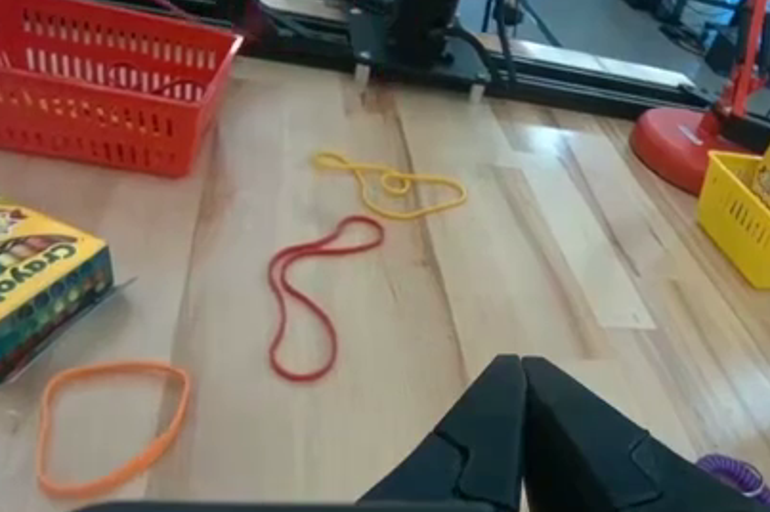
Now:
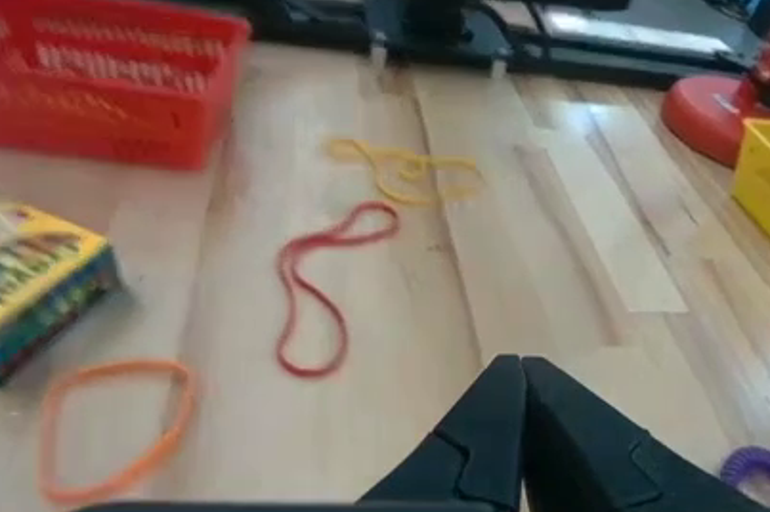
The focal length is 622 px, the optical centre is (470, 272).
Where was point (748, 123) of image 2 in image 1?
[711, 154]
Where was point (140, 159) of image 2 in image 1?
[129, 165]
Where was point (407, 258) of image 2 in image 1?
[393, 271]
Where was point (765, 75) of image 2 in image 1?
[727, 110]
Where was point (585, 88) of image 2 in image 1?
[559, 115]
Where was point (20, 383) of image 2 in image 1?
[15, 381]
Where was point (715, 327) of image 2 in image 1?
[681, 344]
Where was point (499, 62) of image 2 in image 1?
[477, 85]
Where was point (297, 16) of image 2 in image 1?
[282, 31]
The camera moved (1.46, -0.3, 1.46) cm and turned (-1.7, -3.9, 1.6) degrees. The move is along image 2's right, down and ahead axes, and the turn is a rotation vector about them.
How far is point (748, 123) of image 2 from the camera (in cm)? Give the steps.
Match in image 1: (711, 154)
Lens distortion: small
With the camera's turn undone = (711, 154) rotated by (1.7, 3.9, -1.6) degrees = (759, 123)
Shift in x = 759 − 748 = 11 px
Pixels from centre = 759 − 470 = 289 px
Depth = (focal length × move right − pixels from centre × move ahead) / shift = (622 × 1.46 − 289 × 1.46) / 11 = (908.12 − 421.94) / 11 = 486.18 / 11 = 44.2 cm
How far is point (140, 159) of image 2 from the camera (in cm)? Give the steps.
Match in image 1: (129, 165)
Lens distortion: small
With the camera's turn undone = (129, 165) rotated by (1.7, 3.9, -1.6) degrees = (178, 159)
Shift in x = 178 − 140 = 38 px
Pixels from centre = 178 − 470 = -292 px
Depth = (focal length × move right − pixels from centre × move ahead) / shift = (622 × 1.46 − (-292) × 1.46) / 38 = (908.12 − (-426.32)) / 38 = 1334.44 / 38 = 35.1 cm
